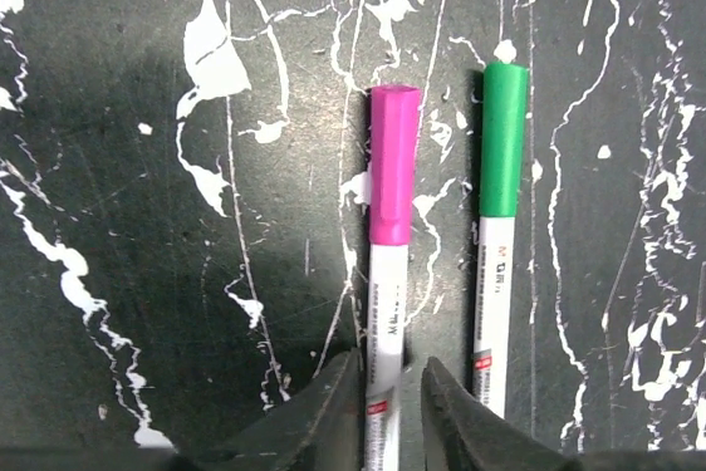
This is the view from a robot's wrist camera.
Prompt: From where this photo was taken, how far away is the purple cap at (x=395, y=103)?
Response: 12.0 centimetres.

Prompt: need width of the purple cap at (x=395, y=103)
Response: 1.1 centimetres.

Prompt: How much length does the purple cap at (x=395, y=103) have?
Response: 4.0 centimetres.

